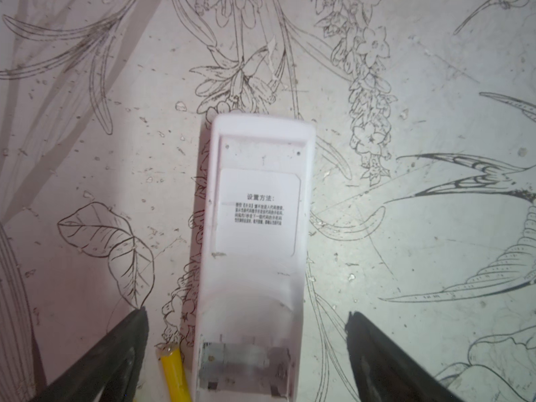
Move the end effector until it points at the white rectangular plastic remote control — how far in each direction, sideways and vertical?
right: 0.007 metres, up: 0.015 metres

Give me the range from the camera to the white rectangular plastic remote control.
0.117 metres

